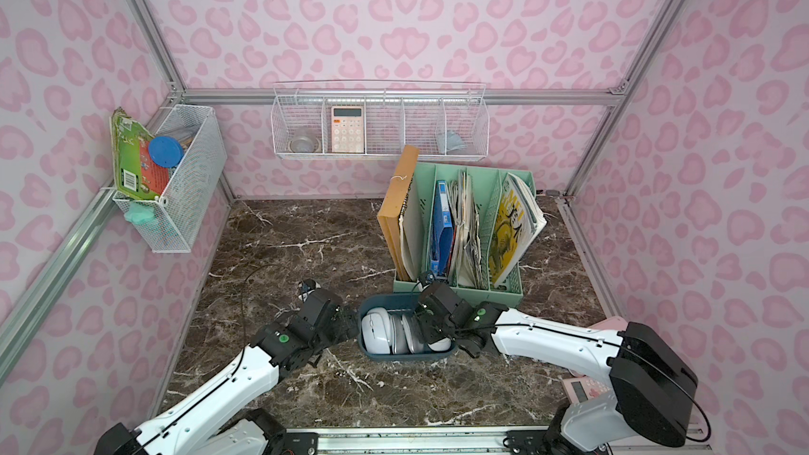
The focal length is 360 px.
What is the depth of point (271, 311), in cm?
96.4
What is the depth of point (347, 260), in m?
1.07
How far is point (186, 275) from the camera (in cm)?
101.8
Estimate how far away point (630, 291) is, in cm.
99.2
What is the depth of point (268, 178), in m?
1.22
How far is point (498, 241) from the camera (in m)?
0.99
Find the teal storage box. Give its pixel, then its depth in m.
(391, 300), 0.951 m
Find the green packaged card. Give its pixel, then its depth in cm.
(136, 175), 70.7 cm
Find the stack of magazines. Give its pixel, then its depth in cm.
(466, 213), 89.4 cm
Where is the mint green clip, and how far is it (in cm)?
(139, 213), 64.2 cm
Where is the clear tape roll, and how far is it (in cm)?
(297, 144), 98.5 cm
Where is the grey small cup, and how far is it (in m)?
(450, 140), 1.028 m
